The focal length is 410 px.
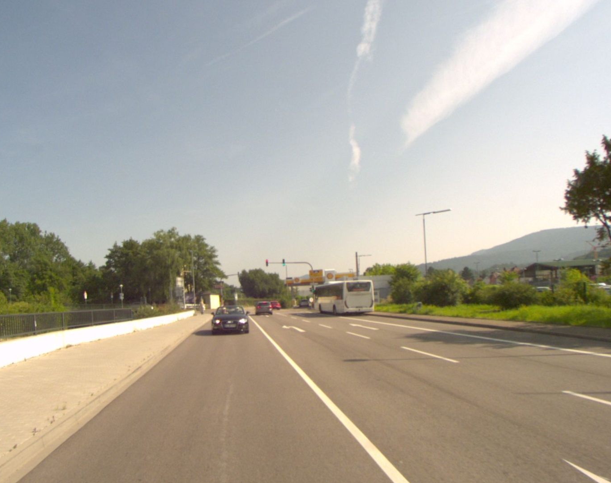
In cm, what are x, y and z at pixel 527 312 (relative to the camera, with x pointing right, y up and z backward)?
(983, -341, -2046)

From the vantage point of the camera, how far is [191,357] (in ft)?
38.2

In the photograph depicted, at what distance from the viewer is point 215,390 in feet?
23.6

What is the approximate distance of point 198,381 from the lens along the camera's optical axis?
26.4 ft

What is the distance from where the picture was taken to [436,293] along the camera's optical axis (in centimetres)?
3353

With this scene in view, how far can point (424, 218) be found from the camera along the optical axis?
4847 cm

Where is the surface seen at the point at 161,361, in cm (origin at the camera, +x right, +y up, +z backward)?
(-423, -343, -1094)

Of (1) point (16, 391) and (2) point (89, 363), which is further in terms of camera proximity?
(2) point (89, 363)

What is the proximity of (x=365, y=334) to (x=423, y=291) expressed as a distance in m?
20.4

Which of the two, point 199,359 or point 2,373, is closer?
point 2,373

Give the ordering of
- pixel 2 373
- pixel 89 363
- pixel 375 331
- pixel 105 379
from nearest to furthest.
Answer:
pixel 105 379
pixel 2 373
pixel 89 363
pixel 375 331

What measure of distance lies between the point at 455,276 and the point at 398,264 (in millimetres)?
24791

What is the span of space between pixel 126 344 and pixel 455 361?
37.1ft

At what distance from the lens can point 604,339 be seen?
14.0m

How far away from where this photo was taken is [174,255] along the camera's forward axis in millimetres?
72111

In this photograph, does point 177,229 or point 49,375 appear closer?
point 49,375

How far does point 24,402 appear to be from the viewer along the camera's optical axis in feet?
18.9

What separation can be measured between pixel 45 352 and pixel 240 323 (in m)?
8.46

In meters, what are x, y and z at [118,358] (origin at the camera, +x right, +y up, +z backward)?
(-5.46, -3.33, -10.74)

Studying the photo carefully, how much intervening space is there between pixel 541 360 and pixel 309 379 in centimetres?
602

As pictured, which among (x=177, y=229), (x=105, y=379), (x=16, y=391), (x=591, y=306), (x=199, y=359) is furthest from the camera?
(x=177, y=229)

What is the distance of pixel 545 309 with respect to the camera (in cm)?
2234

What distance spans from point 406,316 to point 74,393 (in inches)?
977
